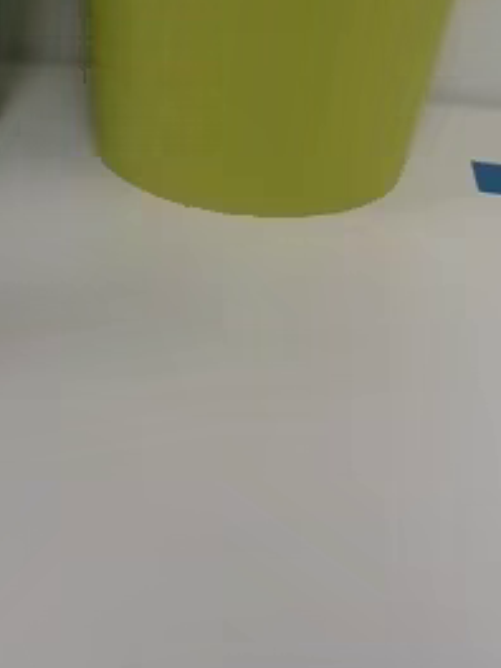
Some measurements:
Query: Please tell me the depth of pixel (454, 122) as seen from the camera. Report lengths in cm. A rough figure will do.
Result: It's about 57 cm away.
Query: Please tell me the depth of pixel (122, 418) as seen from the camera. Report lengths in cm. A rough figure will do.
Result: It's about 32 cm away.
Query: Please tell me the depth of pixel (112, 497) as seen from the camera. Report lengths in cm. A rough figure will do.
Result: It's about 29 cm away.
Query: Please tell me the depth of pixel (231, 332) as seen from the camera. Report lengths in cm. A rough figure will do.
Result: It's about 37 cm away.
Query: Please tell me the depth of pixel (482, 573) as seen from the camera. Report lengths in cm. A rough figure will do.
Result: It's about 28 cm away.
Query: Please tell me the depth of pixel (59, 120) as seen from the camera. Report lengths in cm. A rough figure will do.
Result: It's about 52 cm away.
